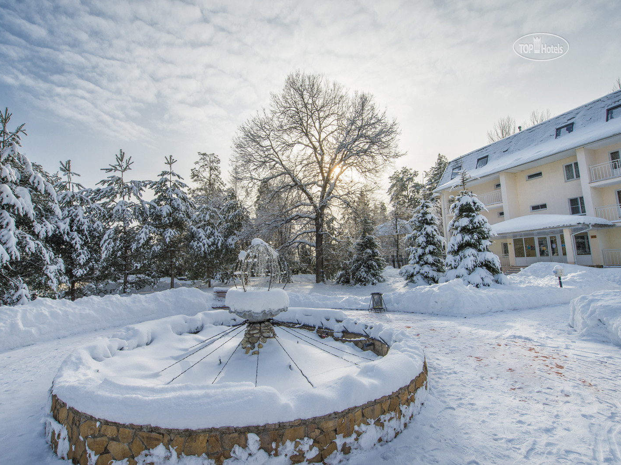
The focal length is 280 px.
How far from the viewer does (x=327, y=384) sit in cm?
287

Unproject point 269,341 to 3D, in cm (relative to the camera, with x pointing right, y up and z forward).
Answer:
(-74, -194, 492)

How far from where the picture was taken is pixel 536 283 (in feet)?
40.2

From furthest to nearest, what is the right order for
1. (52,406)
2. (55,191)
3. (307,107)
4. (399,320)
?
(307,107), (55,191), (399,320), (52,406)

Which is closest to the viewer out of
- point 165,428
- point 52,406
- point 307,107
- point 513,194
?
point 165,428

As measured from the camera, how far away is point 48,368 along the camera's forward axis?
15.9 feet

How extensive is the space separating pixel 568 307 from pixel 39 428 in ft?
38.6

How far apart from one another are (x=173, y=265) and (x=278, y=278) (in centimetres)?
1343

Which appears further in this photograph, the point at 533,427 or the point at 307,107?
the point at 307,107

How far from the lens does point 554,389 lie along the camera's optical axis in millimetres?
3729

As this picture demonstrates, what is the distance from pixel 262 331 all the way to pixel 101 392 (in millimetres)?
2586

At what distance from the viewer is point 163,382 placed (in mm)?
3652

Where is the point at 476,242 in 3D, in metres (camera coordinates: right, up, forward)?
(7.10, -0.44, 12.38)

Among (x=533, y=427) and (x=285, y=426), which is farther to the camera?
(x=533, y=427)

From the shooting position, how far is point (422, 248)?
53.3ft

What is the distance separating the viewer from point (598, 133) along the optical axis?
15.8 meters

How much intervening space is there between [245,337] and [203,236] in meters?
13.5

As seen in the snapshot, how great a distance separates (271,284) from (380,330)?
2.18 m

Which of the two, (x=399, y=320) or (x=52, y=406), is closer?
(x=52, y=406)

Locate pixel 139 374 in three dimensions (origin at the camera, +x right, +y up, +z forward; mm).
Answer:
(-2423, -2005, 3826)

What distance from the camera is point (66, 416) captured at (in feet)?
8.51

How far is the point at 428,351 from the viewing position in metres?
5.38

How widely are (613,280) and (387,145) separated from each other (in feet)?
37.8
